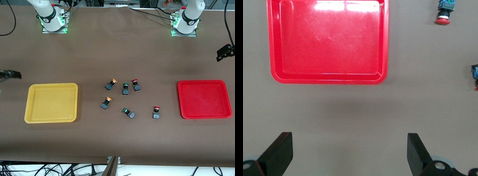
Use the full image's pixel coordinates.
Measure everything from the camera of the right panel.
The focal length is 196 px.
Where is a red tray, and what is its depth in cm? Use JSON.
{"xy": [329, 37], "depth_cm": 56.3}
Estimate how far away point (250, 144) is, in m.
0.62
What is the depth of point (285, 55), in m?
0.57
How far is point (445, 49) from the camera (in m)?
0.57
